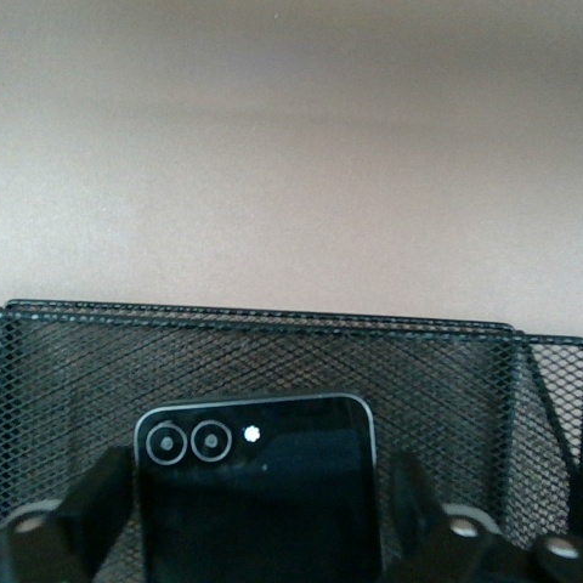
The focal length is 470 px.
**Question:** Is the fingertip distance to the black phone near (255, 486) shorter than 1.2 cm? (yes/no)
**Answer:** no

